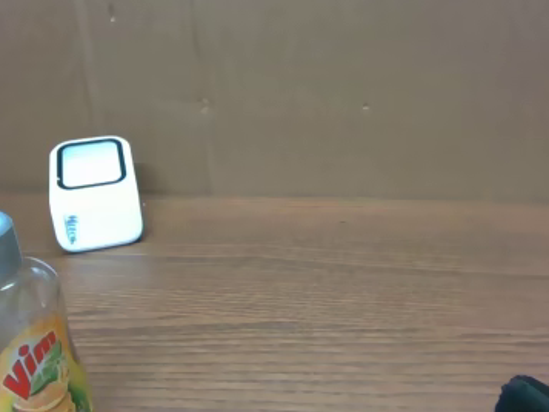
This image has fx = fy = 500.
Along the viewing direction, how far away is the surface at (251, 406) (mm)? 328 millimetres.
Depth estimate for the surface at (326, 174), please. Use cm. 63 centimetres.
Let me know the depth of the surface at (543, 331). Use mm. 390 millimetres.
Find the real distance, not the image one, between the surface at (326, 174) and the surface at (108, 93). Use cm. 29 centimetres.
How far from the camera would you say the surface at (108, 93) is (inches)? 24 inches.
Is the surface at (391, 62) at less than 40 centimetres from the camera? No.
